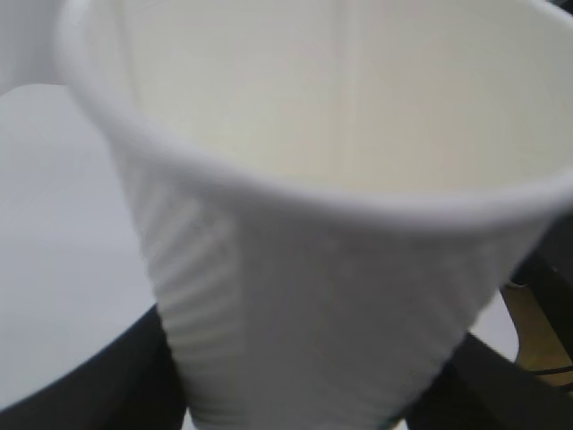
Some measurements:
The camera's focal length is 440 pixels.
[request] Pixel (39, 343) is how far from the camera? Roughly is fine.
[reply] 28 centimeters.
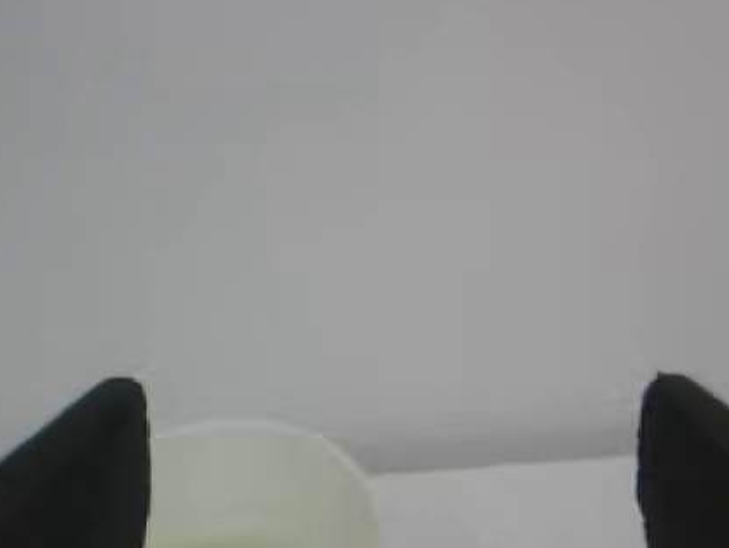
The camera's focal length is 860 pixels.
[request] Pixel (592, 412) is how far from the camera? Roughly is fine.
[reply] 44 centimeters.
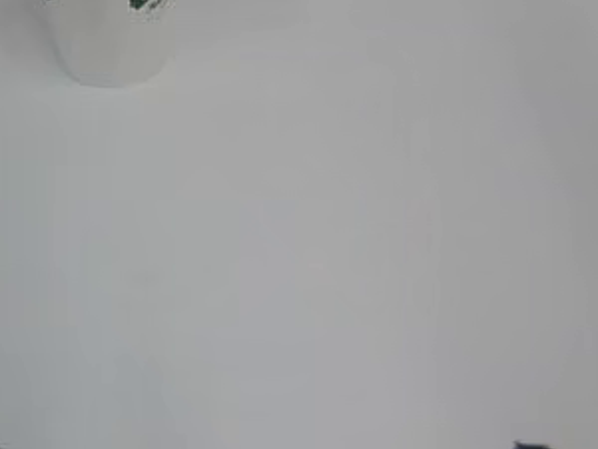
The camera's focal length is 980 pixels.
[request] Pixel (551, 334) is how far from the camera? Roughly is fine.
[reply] 43 centimeters.
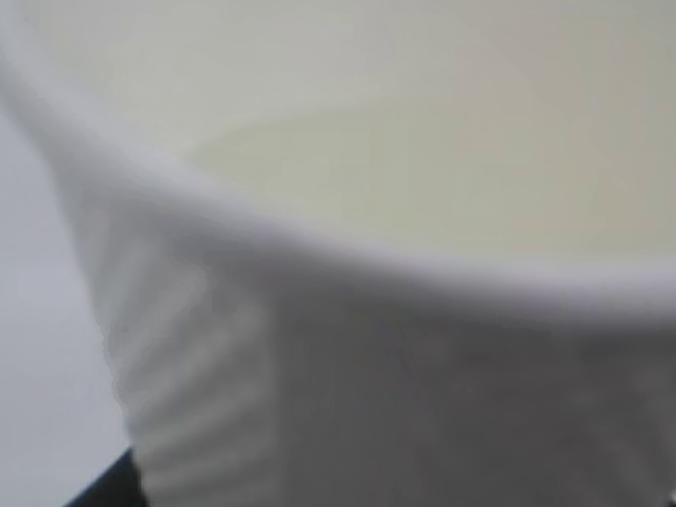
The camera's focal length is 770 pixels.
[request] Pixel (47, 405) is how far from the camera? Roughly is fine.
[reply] 33 centimeters.
